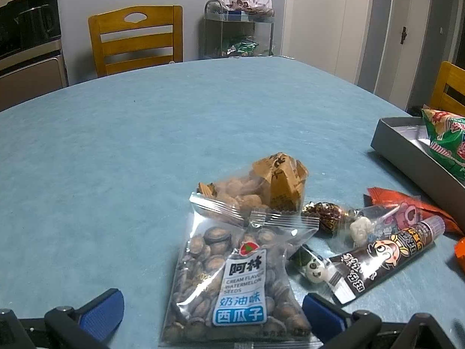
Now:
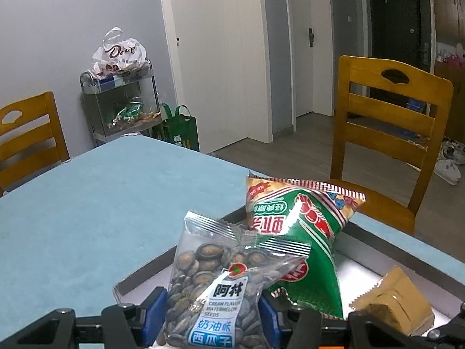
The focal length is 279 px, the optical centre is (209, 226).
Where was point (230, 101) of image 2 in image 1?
[322, 69]
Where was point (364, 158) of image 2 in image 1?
hidden
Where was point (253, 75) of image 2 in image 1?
[348, 52]
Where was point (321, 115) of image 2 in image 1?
hidden
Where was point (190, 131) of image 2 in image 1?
hidden
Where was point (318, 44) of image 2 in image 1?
[408, 44]
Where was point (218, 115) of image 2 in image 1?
hidden
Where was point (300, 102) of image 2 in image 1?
[380, 91]
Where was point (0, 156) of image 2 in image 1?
[114, 49]
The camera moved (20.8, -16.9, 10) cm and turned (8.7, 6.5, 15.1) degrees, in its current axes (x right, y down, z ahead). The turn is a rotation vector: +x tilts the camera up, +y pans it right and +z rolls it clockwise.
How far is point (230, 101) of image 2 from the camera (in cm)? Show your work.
Match in image 1: (322, 69)
Lens distortion: too large to triangulate
Estimated depth: about 205.1 cm
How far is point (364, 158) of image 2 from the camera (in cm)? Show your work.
Match in image 1: hidden, so can't triangulate
Estimated depth: about 200.0 cm
